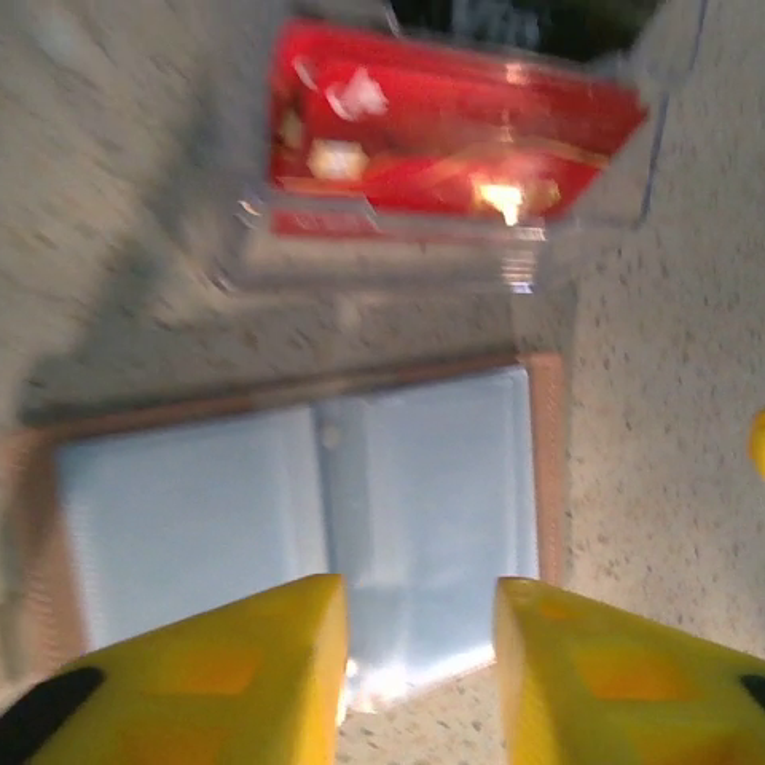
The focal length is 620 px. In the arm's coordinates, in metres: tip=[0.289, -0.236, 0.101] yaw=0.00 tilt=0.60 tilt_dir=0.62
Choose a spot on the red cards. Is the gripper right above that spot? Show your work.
Red cards: pixel (443, 134)
Where the gripper would land: (269, 473)
Error right in the picture ≈ 0.033 m
Error up in the picture ≈ 0.083 m
Picture right, in the arm's axes = (cos(yaw), sin(yaw)) = (cos(0.00), sin(0.00)) = (1.000, 0.000)
Picture up, in the arm's axes = (-sin(yaw), cos(yaw)) = (0.000, 1.000)
Move = error right * picture right + error up * picture up = 0.033 * (1.000, 0.000) + 0.083 * (0.000, 1.000) = (0.033, 0.083) m
Target = tip + move = (0.289, -0.236) + (0.033, 0.083) = (0.322, -0.153) m
Length of the move = sqrt(0.033^2 + 0.083^2) = 0.089 m
Lined up (within 0.02 m)? 0.089 >= 0.02, so no
